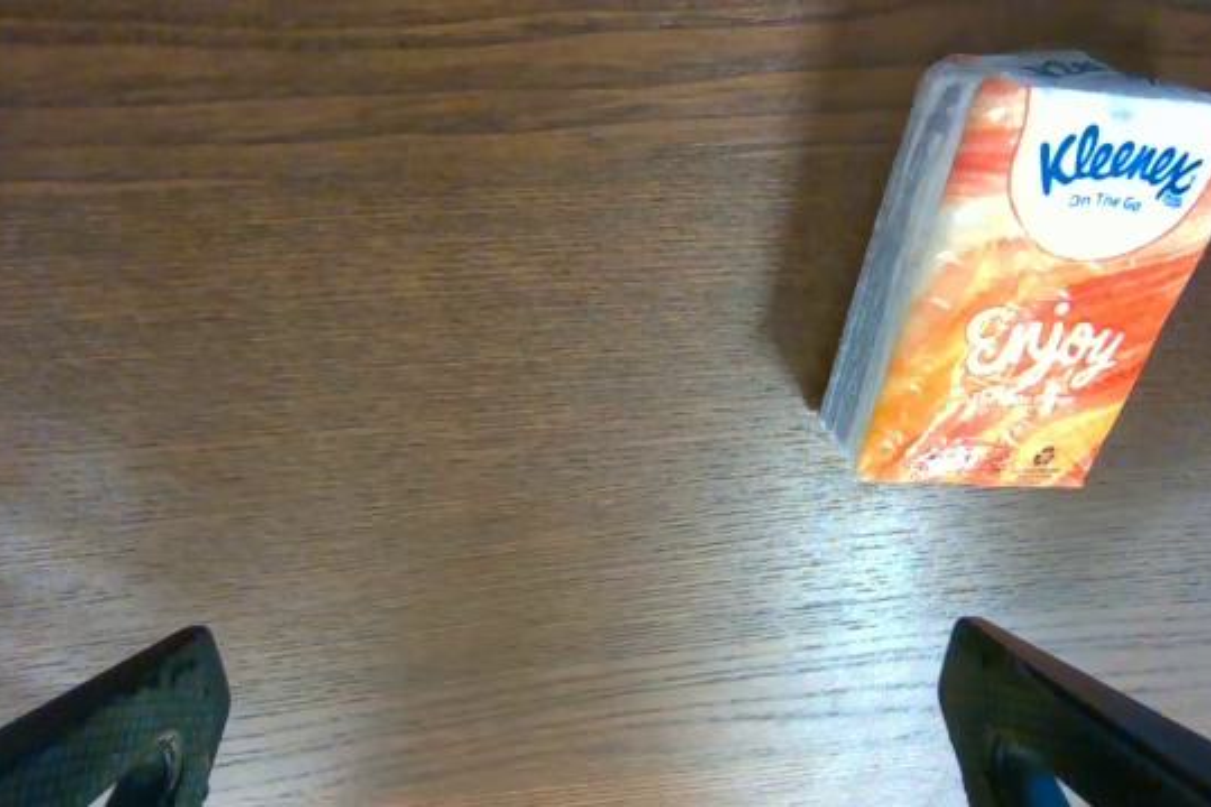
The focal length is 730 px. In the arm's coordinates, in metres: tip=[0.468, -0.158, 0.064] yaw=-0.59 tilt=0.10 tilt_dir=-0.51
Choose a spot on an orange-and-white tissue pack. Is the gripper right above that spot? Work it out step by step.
Orange-and-white tissue pack: pixel (1068, 169)
Going straight down, the gripper lands at: (552, 420)
Error right in the image ≈ 0.080 m
Error up in the image ≈ 0.057 m
Image right, in the arm's axes = (cos(yaw), sin(yaw)) = (cos(-0.59), sin(-0.59)) = (0.831, -0.556)
Image up, in the arm's axes = (-sin(yaw), cos(yaw)) = (0.556, 0.831)
Move = error right × image right + error up × image up = 0.080 × (0.831, -0.556) + 0.057 × (0.556, 0.831) = (0.098, 0.003) m
Goal = tip + move = (0.468, -0.158) + (0.098, 0.003) = (0.566, -0.155) m
Distance to move = √(0.098² + 0.003²) = 0.098 m
Lined up (within 0.02 m)? 0.098 ≥ 0.02, so no
